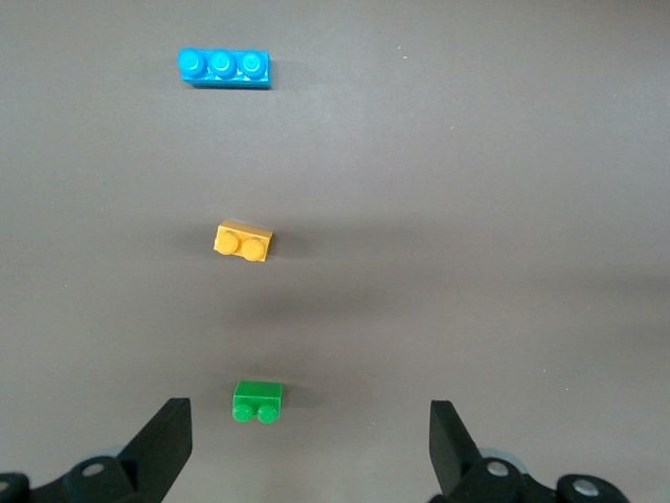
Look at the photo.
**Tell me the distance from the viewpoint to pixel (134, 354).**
55.2 centimeters

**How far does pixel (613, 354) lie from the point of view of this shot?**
60.3 centimeters

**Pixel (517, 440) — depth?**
63.1 centimeters

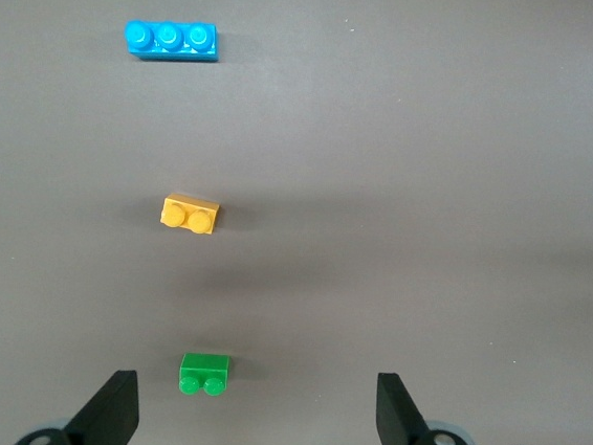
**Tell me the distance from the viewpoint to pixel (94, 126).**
48.6 centimeters

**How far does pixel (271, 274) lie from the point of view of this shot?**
55.1 centimeters

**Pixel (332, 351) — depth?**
58.7 centimeters

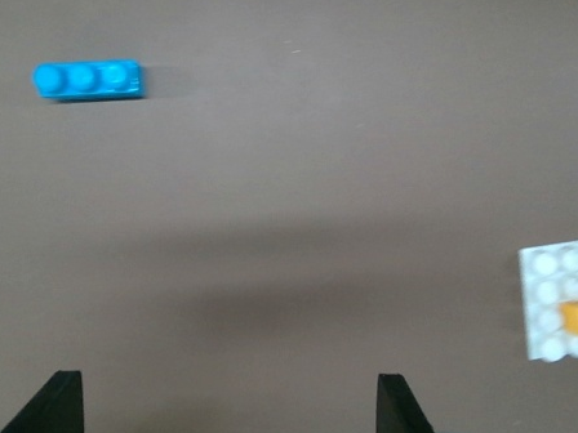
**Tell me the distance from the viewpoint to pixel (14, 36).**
49.0 centimeters

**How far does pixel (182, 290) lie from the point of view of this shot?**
53.9 centimeters

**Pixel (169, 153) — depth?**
51.9 centimeters

